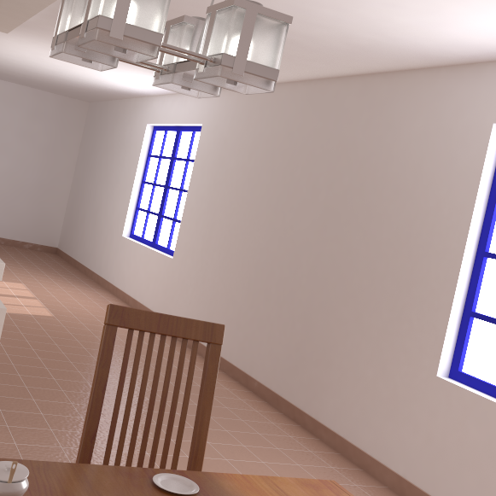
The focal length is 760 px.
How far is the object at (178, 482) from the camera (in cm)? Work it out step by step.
Opposite edges: (153, 477), (199, 490)
Actual size ≈ 10.9 cm
Size in pixels = √((199 - 153)² + (490 - 477)²) = 48 px
Depth = focal length · actual size / size in pixels = 760 · 10.9 / 48 = 172.6 cm
